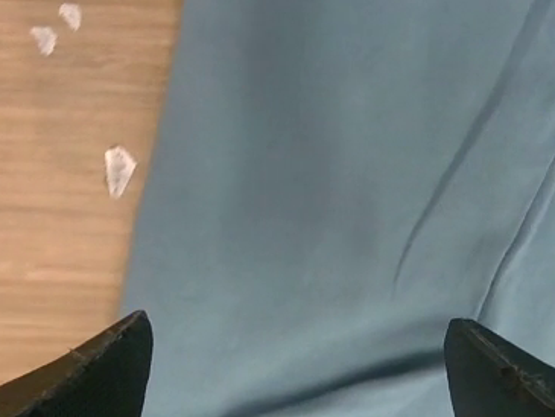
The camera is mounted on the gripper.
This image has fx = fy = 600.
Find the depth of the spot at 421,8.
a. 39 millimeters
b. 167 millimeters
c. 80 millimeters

b

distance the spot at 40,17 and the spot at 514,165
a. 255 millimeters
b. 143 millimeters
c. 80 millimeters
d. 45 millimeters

b

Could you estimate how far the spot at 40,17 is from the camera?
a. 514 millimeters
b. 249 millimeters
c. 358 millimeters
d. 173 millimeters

d

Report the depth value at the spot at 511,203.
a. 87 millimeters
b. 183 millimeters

b

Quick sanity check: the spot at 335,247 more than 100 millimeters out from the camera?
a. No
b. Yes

b

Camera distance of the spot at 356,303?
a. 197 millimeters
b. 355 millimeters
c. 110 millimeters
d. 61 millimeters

a

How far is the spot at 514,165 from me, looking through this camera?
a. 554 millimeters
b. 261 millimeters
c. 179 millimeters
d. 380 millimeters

c

